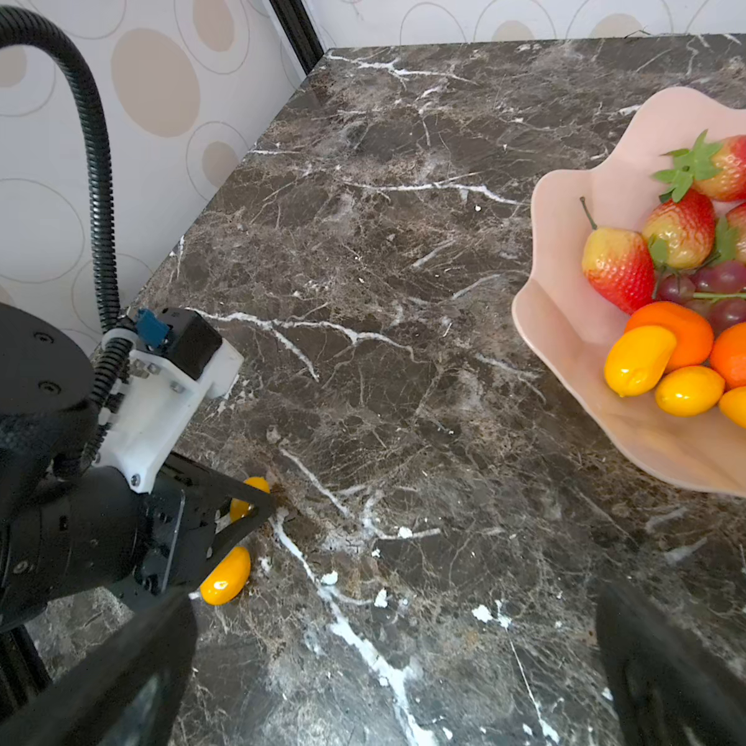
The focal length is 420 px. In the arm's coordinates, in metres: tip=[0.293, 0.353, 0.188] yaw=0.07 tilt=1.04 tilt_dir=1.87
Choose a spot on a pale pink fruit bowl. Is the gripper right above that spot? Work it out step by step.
Pale pink fruit bowl: pixel (563, 336)
Spot straight below the gripper: (505, 620)
Gap right in the picture ~ 0.060 m
Gap up in the picture ~ 0.136 m
Picture right, in the arm's axes = (cos(yaw), sin(yaw)) = (cos(0.07), sin(0.07)) = (0.998, 0.070)
Picture up, in the arm's axes = (-sin(yaw), cos(yaw)) = (-0.070, 0.998)
Move = gap right * picture right + gap up * picture up = 0.060 * (0.998, 0.070) + 0.136 * (-0.070, 0.998) = (0.050, 0.140) m
Goal = tip + move = (0.293, 0.353) + (0.050, 0.140) = (0.343, 0.493) m
Distance to move = sqrt(0.050**2 + 0.140**2) = 0.149 m
Lined up (within 0.02 m)? 0.149 >= 0.02, so no
